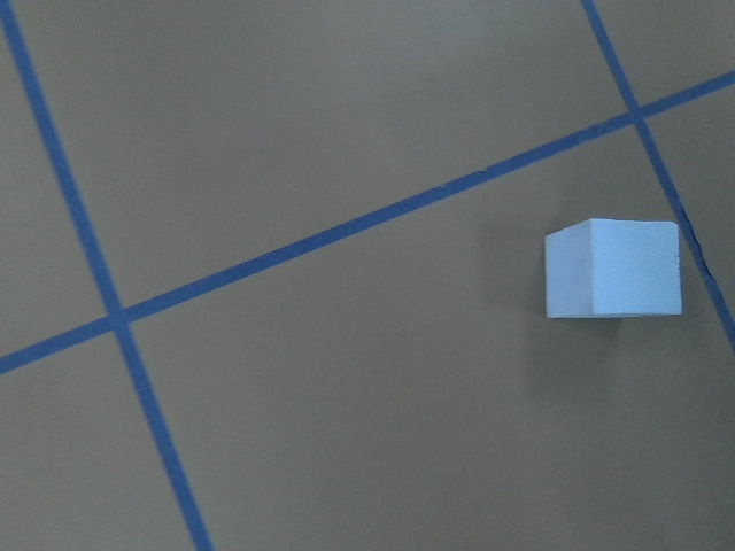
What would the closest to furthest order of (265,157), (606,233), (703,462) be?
(606,233)
(265,157)
(703,462)

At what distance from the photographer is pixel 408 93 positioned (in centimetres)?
38.8

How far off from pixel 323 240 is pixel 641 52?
0.294 metres

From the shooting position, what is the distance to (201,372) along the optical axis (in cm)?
35.1

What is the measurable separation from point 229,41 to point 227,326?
19.8 cm

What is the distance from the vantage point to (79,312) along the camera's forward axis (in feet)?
1.126

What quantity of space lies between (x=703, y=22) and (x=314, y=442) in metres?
0.449

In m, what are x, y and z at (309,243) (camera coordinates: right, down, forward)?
(-0.040, -0.023, 0.368)

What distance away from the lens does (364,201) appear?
1.234 feet

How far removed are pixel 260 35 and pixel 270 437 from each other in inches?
10.97

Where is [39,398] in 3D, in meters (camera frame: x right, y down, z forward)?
(-0.207, 0.077, 0.335)

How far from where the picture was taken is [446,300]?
1.241 feet

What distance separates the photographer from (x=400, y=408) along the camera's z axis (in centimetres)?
36.7

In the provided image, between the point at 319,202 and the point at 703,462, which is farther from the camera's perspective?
the point at 703,462

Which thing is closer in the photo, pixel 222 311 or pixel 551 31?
pixel 222 311

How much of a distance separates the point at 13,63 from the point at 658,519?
1.804 feet

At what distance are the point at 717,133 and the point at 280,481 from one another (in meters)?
0.424

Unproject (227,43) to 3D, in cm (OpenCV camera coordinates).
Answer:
(-9.7, -16.4, 37.2)

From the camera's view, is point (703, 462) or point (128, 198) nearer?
point (128, 198)

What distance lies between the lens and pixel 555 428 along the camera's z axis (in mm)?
382

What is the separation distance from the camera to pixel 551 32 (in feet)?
1.343

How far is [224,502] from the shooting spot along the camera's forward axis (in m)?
0.346

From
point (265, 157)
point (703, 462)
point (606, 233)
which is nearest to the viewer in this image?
point (606, 233)
